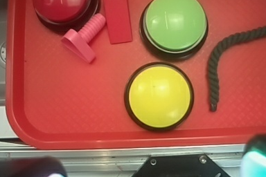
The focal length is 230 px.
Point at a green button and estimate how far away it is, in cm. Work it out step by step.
Location: (177, 22)
Opposite edges: (152, 1), (197, 46)
Apparent span = sqrt((197 - 152)^2 + (46 - 1)^2) = 64 px
True span ≈ 7.7 cm
Distance = focal length * true span / apparent span = 230 * 7.7 / 64 = 27.7 cm
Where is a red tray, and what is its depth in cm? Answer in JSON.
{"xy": [73, 114], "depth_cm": 29.5}
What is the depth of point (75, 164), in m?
0.289
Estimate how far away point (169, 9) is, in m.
0.273
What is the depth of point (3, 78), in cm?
29.9
